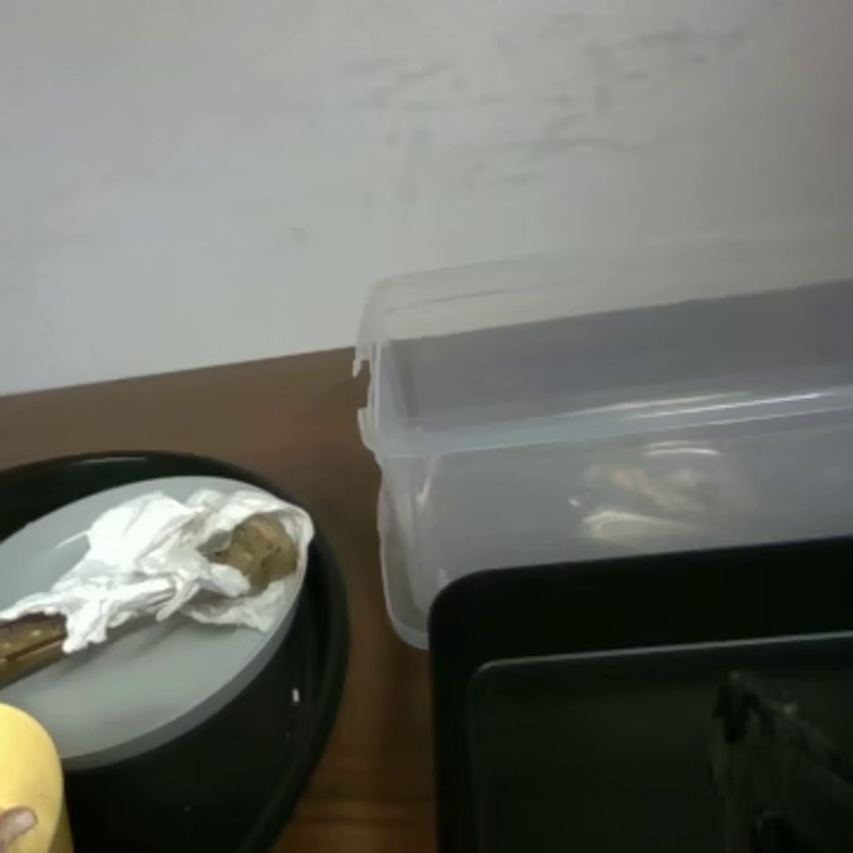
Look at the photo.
Query: Exercise: find the lateral displacement from the fingertips to the pale grey-green round plate at x=143, y=685.
Result: My estimate is 8.7 cm left.
Query: In this picture, how far from the camera is the pale grey-green round plate at x=143, y=685?
Result: It's roughly 33.5 cm from the lens.
